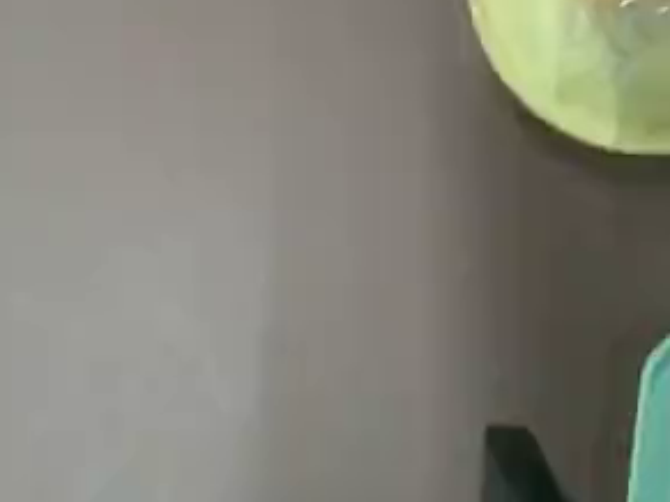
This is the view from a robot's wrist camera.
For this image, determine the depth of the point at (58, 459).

The point at (58, 459) sits about 50.7 cm away.

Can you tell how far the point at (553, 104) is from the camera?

Close to 46.6 cm.

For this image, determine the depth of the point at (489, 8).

About 46.1 cm.

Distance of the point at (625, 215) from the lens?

About 48.2 cm from the camera.

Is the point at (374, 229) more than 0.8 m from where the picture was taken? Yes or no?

No.

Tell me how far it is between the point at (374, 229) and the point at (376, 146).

About 4.5 cm.

